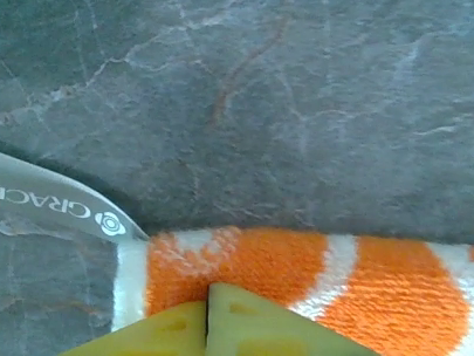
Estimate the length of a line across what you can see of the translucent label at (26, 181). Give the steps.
Real size ~ 1.2 cm
Edge pixels: (16, 211), (33, 164)
Size in pixels = sqrt((33 - 16)**2 + (211 - 164)**2) = 50 px
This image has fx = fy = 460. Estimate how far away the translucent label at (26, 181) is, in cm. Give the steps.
Distance from the camera = focal length * real size / size in pixels = 460 * 1.2 / 50 = 11.0 cm
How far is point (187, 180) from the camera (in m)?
0.110
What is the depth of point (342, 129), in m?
0.109
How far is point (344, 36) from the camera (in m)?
0.107
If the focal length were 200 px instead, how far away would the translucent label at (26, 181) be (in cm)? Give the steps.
Distance from the camera = focal length * real size / size in pixels = 200 * 1.2 / 50 = 4.8 cm
